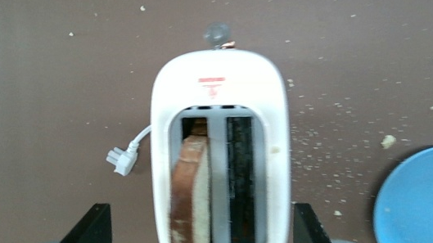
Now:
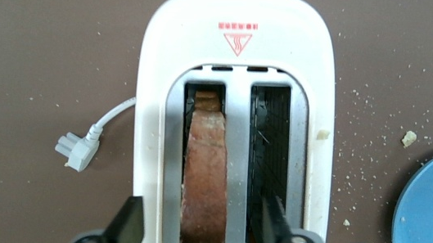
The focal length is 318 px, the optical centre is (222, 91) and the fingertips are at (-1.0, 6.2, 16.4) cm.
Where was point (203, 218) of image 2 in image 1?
[179, 205]
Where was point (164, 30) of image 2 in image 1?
[164, 85]
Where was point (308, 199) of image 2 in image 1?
[268, 194]
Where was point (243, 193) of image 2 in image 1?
[224, 191]
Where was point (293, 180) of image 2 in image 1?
[258, 181]
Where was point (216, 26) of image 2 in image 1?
[197, 81]
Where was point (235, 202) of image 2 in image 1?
[219, 197]
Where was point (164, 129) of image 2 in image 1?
[168, 150]
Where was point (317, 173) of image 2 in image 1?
[273, 176]
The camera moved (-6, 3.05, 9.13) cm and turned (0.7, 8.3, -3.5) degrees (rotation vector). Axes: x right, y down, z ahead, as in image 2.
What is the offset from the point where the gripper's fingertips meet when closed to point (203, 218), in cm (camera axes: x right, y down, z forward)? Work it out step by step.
In image 1: (179, 205)
Lens distortion: small
With the camera's turn undone = (179, 205) rotated by (-0.7, -8.3, 3.5) degrees = (123, 209)
Shift in x = 123 - 203 = -80 px
Pixels from centre = 123 - 222 = -99 px
Depth = (focal length * move right - pixels from centre * move ahead) / shift = (318 * (-6) - (-99) * 9.13) / (-80) = (-1908 - (-903.87)) / (-80) = -1004.13 / (-80) = 12.6 cm
Right of the camera = (x - centre x) * depth / focal length = (203 - 222) * 12.6 / 318 = -0.8 cm
Down from the camera = (y - centre y) * depth / focal length = (218 - 91) * 12.6 / 318 = 5.0 cm
From the fingertips = (right, down, depth) - fingertips = (-0.8, 5.0, 12.6) - (-1.0, 6.2, 16.4) = (0.2, -1.2, -3.8) cm
Would the fingertips close on that exact spot? maybe
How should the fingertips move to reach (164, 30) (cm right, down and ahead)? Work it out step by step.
In image 1: (164, 85)
Lens distortion: small
With the camera's turn undone = (164, 85) rotated by (-0.7, -8.3, 3.5) degrees = (115, 84)
Shift in y = 84 - 30 = 54 px
Pixels from centre = 84 - 91 = -7 px
Depth = (focal length * move down - pixels from centre * move ahead) / shift = (318 * 3.05 - (-7) * 9.13) / 54 = (969.9 - (-63.91)) / 54 = 1033.81 / 54 = 19.1 cm
Right of the camera = (x - centre x) * depth / focal length = (164 - 222) * 19.1 / 318 = -3.5 cm
Down from the camera = (y - centre y) * depth / focal length = (30 - 91) * 19.1 / 318 = -3.7 cm
From the fingertips = (right, down, depth) - fingertips = (-3.5, -3.7, 19.1) - (-1.0, 6.2, 16.4) = (-2.5, -9.9, 2.7) cm
Would the fingertips close on that exact spot? no
